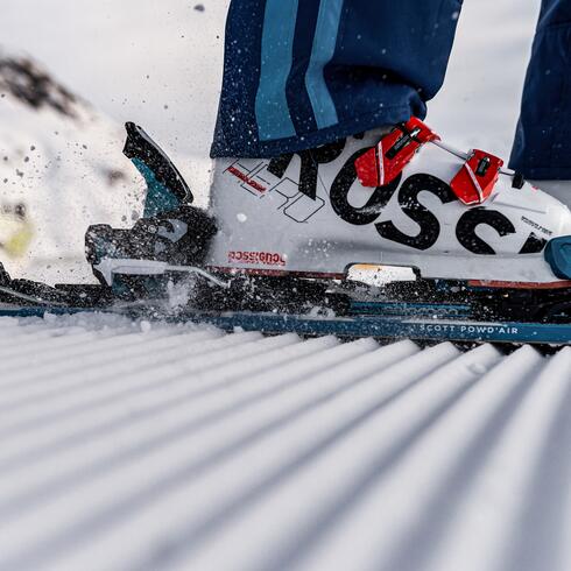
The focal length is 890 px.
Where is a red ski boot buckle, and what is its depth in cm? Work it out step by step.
Location: (393, 153)
Opposite edges: (359, 181), (425, 125)
Apparent size = sqrt((425 - 359)**2 + (181 - 125)**2) = 87 px
True size ~ 7.3 cm
Depth = focal length * true size / apparent size = 890 * 7.3 / 87 = 74.7 cm
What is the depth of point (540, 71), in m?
0.992
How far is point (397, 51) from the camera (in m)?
0.740
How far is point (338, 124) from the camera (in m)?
0.748
